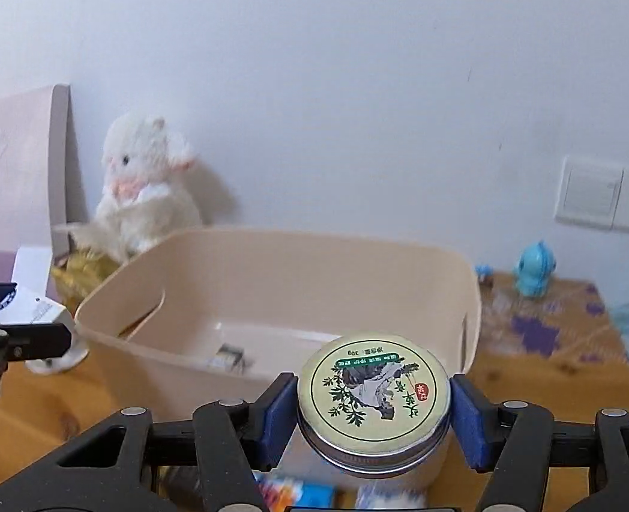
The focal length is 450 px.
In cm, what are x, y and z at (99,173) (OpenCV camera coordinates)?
(-38.4, -14.7, 72.0)

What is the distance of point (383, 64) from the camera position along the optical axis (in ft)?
1.736

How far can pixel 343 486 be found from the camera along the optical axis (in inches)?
10.86

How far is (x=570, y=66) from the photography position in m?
0.457

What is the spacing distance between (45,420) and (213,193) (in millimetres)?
416

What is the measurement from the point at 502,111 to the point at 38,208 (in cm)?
74.2

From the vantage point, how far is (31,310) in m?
0.222

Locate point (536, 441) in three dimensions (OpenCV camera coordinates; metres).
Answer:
(0.042, 0.035, 0.072)

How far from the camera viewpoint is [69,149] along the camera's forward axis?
0.715 meters

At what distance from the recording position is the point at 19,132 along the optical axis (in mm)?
660

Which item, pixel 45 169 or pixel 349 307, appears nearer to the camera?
pixel 349 307

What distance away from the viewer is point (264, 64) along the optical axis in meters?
0.570

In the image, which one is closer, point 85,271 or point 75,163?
point 85,271

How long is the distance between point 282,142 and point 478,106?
0.267 meters

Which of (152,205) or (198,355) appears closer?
(198,355)

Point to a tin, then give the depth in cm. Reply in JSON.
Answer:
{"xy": [373, 403], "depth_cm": 12.3}

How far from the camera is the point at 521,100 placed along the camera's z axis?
1.627 ft

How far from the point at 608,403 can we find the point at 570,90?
1.246 ft
